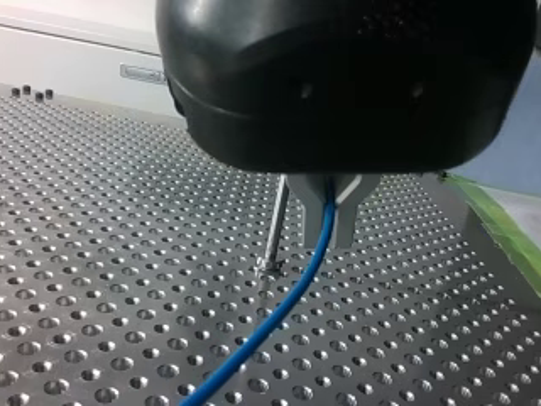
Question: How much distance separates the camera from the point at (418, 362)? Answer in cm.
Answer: 26.7 cm

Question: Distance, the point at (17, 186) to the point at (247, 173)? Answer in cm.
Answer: 21.3 cm

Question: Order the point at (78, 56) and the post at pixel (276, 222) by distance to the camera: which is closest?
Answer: the post at pixel (276, 222)

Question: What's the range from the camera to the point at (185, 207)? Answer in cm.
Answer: 40.8 cm

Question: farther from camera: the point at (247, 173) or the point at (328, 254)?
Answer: the point at (247, 173)

